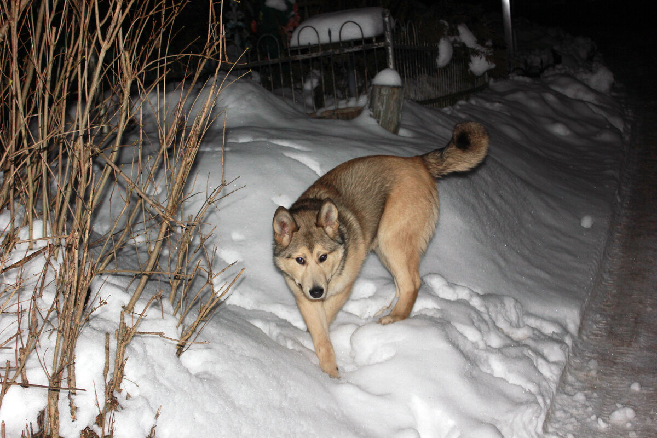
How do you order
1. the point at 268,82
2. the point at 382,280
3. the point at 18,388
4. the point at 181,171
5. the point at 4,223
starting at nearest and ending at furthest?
the point at 18,388 → the point at 181,171 → the point at 4,223 → the point at 382,280 → the point at 268,82

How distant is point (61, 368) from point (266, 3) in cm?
928

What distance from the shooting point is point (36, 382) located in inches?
89.9

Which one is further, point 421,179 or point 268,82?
point 268,82

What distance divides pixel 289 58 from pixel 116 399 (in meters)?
6.38

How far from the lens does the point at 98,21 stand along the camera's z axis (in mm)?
2500

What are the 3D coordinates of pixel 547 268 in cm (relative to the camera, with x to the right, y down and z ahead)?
(229, 51, 528)

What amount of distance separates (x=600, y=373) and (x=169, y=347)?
316 centimetres

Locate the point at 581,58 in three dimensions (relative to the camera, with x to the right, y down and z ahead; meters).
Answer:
(8.89, -5.65, 17.80)

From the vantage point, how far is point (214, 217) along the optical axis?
471cm

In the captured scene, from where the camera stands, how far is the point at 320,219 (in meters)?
3.84

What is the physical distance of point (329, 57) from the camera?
9.61 meters

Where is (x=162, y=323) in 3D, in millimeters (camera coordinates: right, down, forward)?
(-965, 606, 2938)

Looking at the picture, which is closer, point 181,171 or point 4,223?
point 181,171

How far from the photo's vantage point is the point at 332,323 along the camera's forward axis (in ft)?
13.6

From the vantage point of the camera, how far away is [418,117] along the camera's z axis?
26.6 ft

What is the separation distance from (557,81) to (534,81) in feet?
2.58

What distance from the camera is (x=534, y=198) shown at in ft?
21.8

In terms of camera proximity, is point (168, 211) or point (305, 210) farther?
point (305, 210)

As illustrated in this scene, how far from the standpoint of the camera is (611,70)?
667 inches

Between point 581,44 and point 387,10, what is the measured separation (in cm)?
1465

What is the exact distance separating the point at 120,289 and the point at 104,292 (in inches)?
3.5

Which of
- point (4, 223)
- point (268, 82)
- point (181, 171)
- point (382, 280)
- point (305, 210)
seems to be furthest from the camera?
point (268, 82)
